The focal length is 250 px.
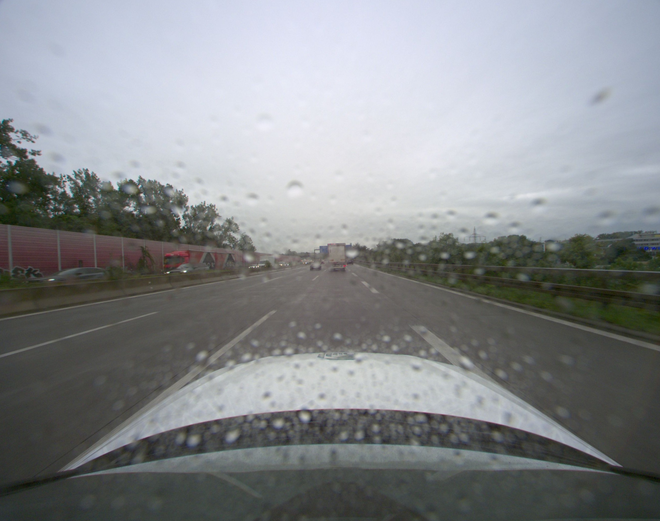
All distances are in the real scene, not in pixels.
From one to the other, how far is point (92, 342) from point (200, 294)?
25.5ft

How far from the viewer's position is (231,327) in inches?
230

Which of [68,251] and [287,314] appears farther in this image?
[68,251]

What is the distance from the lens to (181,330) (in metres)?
5.66

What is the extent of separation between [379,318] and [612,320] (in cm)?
487

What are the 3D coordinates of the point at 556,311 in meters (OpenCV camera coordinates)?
(5.79, 1.35, 6.44)

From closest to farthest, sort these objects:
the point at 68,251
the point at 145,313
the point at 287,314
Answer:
1. the point at 287,314
2. the point at 145,313
3. the point at 68,251

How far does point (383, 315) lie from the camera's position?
6.74m

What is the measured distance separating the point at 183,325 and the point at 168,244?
156 ft

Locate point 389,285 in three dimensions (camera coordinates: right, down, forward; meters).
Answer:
(3.17, 1.49, 14.35)

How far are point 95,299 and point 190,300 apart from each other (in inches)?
172

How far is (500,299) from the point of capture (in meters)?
8.55

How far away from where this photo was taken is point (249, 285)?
16.7 meters

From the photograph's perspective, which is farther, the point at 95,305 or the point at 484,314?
the point at 95,305

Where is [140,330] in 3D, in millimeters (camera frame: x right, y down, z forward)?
(-4479, 1638, 5707)

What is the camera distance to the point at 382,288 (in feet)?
41.6

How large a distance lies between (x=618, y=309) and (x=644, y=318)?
80 cm

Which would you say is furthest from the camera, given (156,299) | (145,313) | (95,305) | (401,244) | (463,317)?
(401,244)

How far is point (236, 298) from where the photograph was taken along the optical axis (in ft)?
35.5

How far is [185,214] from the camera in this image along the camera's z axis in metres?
76.5

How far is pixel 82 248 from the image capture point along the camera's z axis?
30.0 metres

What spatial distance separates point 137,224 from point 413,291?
48.7m
